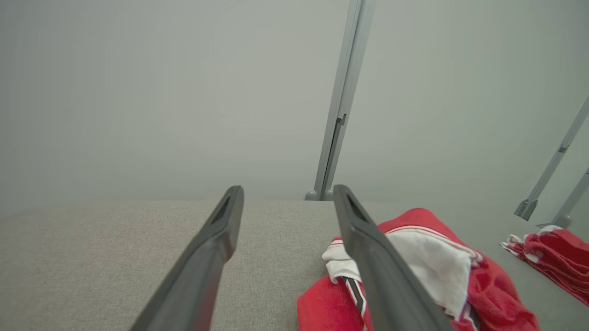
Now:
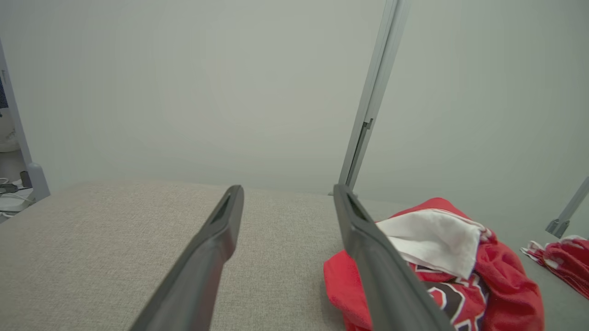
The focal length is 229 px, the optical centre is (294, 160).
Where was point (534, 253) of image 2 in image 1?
[513, 247]
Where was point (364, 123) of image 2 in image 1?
[338, 119]
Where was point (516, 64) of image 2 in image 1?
[485, 52]
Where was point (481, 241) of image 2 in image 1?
[472, 267]
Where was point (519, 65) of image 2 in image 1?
[488, 53]
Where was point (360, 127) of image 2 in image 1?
[334, 123]
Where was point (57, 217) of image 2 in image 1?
out of view
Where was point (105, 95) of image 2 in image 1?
[45, 105]
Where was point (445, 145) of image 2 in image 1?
[419, 137]
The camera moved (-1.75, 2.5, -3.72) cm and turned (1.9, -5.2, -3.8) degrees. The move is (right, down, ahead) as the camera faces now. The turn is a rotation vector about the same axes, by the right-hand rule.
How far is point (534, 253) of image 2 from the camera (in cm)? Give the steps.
In image 1: (513, 247)
Lens distortion: too large to triangulate
Depth ≈ 36.5 cm
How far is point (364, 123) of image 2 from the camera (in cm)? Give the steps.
In image 1: (338, 119)
Lens distortion: small
Without the rotation = (338, 119) rotated by (-1.9, 5.2, 3.8) degrees = (362, 130)
Disparity in y = 130 - 123 = 7 px, too small to triangulate
Depth ≈ 69.8 cm
